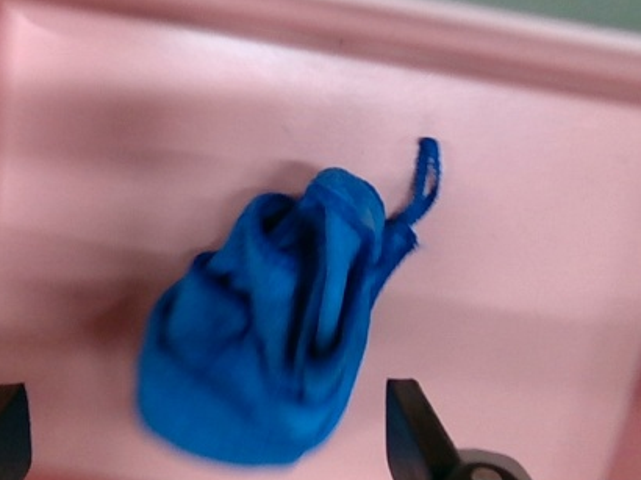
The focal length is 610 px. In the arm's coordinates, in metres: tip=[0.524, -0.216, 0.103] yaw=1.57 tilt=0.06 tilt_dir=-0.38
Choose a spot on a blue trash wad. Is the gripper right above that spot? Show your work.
Blue trash wad: pixel (275, 333)
Going straight down, the gripper lands at: (223, 280)
Gap right in the image ~ 0.020 m
Gap up in the image ~ -0.012 m
Image right, in the arm's axes = (cos(yaw), sin(yaw)) = (cos(1.57), sin(1.57)) = (0.001, 1.000)
Image up, in the arm's axes = (-sin(yaw), cos(yaw)) = (-1.000, 0.001)
Move = gap right * image right + gap up * image up = 0.020 * (0.001, 1.000) + (-0.012) * (-1.000, 0.001) = (0.012, 0.020) m
Goal = tip + move = (0.524, -0.216) + (0.012, 0.020) = (0.536, -0.196) m
Length of the move = sqrt(0.012**2 + 0.020**2) = 0.023 m
Lined up (within 0.02 m)? 0.023 >= 0.02, so no
